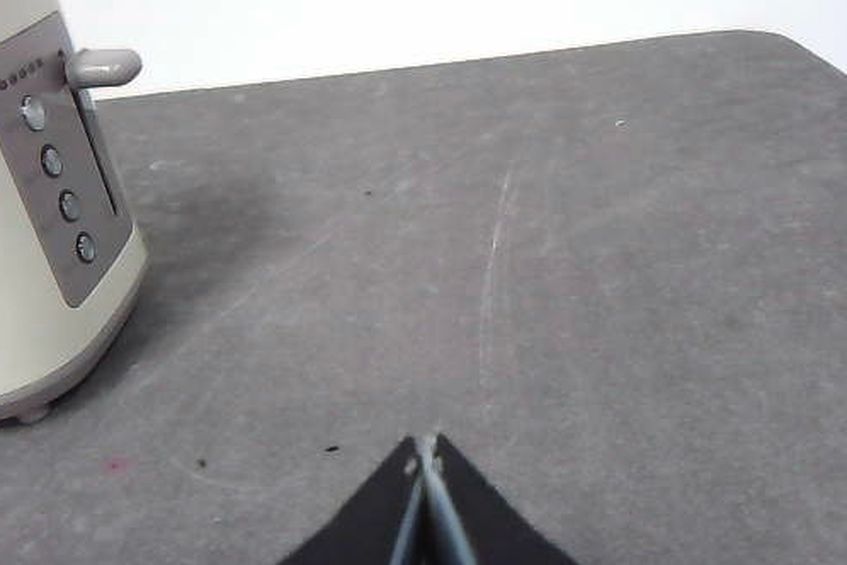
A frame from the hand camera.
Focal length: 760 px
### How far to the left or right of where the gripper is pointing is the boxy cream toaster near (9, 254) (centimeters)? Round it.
16 centimeters to the left

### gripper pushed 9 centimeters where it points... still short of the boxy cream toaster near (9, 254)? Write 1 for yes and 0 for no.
1

